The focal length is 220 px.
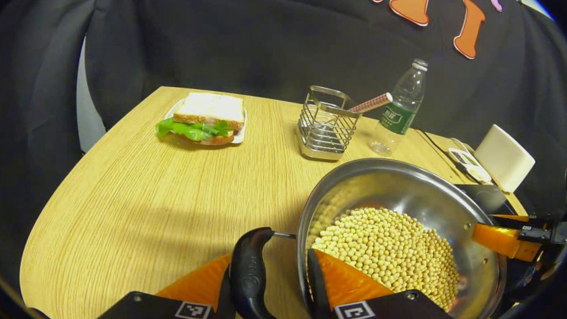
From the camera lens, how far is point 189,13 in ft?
1.392

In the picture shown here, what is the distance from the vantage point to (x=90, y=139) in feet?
1.846

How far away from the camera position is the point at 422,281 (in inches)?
6.42

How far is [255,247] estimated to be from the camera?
0.126 meters

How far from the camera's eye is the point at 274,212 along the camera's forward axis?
247 millimetres

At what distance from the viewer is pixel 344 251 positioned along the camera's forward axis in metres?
0.194

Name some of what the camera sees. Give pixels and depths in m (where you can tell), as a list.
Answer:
- plate [239, 137]: 0.336 m
- wire basket [324, 131]
- steel pot [379, 189]: 0.256 m

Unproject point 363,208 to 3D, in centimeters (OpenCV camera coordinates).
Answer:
(10.1, 7.0, 25.3)

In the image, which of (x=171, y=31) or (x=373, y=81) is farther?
(x=373, y=81)

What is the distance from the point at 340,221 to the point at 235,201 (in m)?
0.123

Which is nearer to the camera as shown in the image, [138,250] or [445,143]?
[138,250]

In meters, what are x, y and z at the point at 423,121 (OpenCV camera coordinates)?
(0.554, -0.160, 0.707)

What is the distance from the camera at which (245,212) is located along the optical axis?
0.234 metres

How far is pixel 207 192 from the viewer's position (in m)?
0.241

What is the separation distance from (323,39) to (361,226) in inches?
21.71

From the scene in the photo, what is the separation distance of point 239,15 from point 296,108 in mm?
339

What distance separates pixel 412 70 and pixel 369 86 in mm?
284

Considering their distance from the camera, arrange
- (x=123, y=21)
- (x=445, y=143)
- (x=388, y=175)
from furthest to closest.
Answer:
(x=445, y=143), (x=123, y=21), (x=388, y=175)
